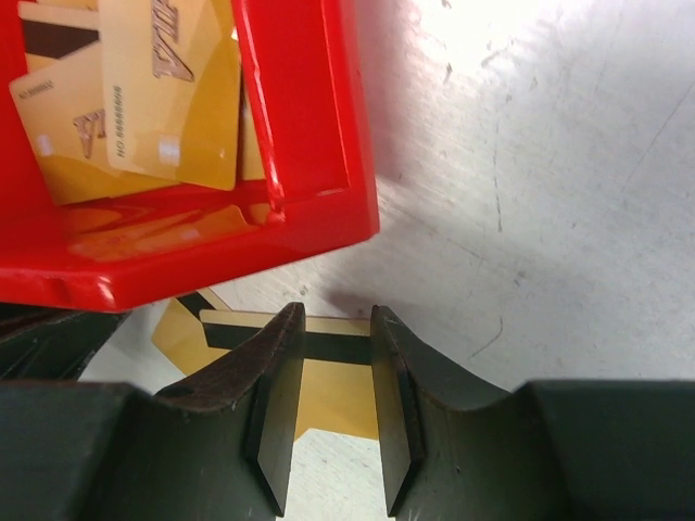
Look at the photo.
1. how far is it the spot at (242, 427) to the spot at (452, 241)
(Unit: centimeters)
9.4 cm.
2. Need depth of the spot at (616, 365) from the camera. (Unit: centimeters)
12.7 cm.
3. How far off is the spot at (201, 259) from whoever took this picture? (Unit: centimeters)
9.4 cm.
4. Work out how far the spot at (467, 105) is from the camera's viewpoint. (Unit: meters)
0.119 m.
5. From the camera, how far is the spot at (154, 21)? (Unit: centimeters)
13.8 cm.
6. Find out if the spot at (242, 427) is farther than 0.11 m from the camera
No.
